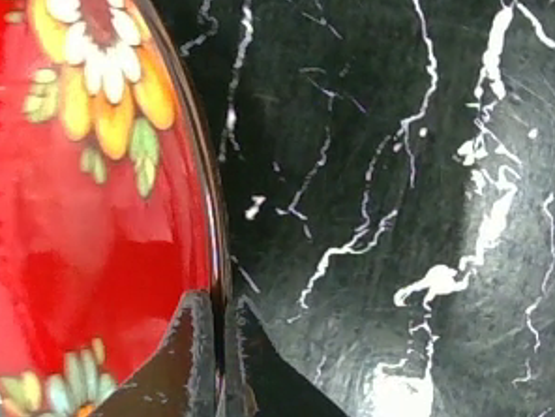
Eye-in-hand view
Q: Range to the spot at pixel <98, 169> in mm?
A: Close to 182 mm.
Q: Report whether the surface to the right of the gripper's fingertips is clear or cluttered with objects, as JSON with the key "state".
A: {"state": "clear"}
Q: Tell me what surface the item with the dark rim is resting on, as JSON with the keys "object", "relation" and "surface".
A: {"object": "red floral plate", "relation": "on", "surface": "black marbled surface"}
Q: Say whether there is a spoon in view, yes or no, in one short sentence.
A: No, there is no spoon in view.
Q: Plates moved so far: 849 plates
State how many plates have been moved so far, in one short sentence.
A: 849 plates have been moved so far.
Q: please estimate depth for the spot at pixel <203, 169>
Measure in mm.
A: 146 mm or so.
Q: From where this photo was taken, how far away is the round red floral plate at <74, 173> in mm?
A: Roughly 189 mm.
